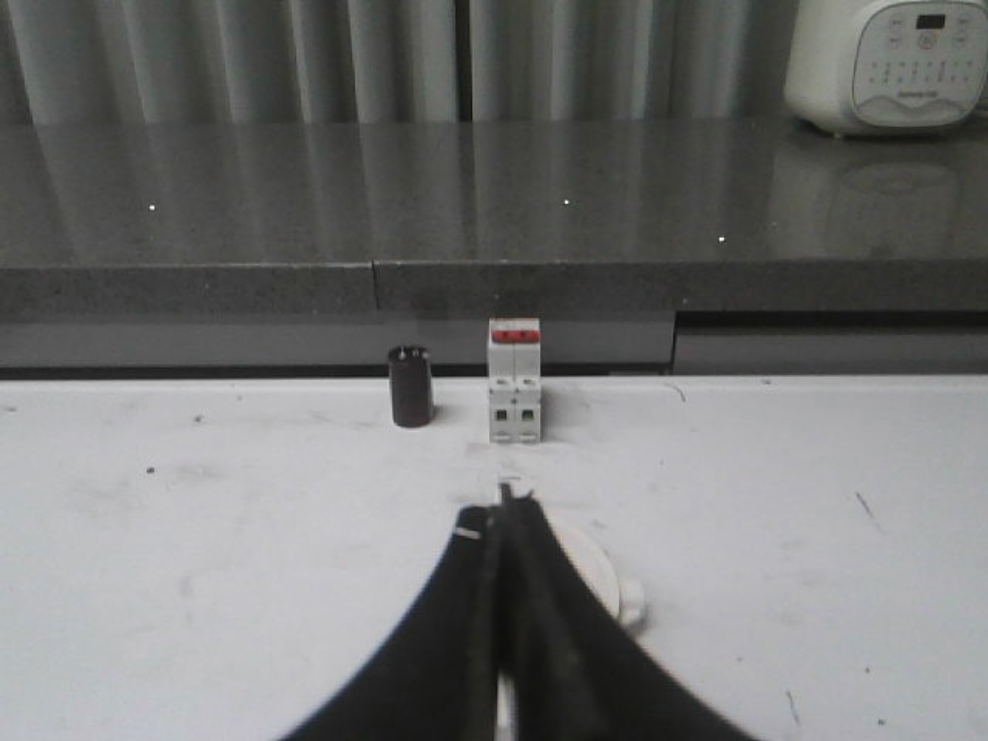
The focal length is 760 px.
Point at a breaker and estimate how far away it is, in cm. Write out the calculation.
Pixel: (513, 340)
Opposite edges: (514, 318), (514, 440)
Apparent size = 440 - 318 = 122 px
True size ≈ 8.2 cm
Depth = focal length · true size / apparent size = 760 · 8.2 / 122 = 51.1 cm
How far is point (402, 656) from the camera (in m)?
0.07
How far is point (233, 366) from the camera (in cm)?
61.0
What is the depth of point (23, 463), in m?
0.50
